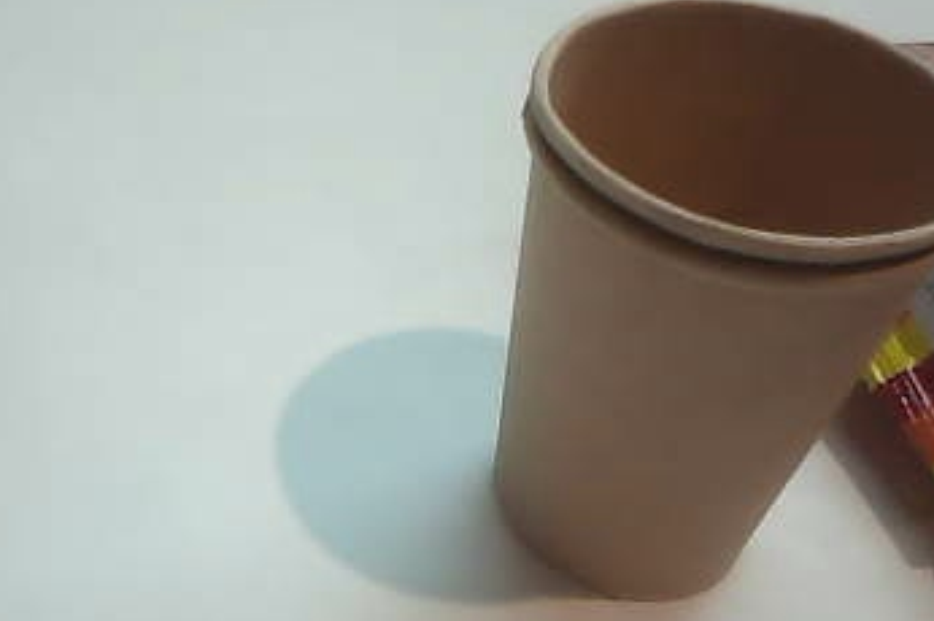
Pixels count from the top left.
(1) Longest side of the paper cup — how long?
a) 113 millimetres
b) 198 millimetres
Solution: a) 113 millimetres
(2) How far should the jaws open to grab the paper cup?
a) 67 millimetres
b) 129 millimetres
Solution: a) 67 millimetres
